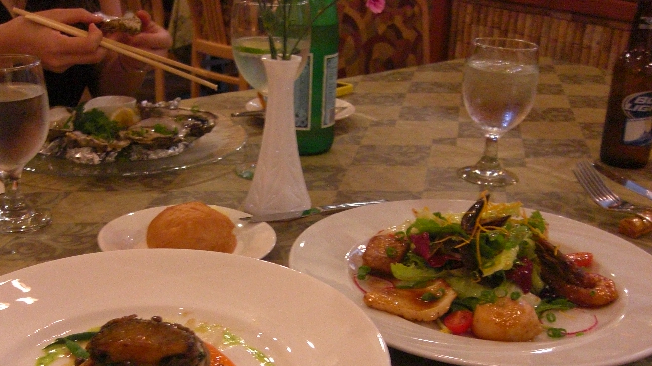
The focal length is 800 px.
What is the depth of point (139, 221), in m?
0.698
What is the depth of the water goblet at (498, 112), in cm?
88.5
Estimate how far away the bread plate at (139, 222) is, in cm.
70.7
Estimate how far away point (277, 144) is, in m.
0.743
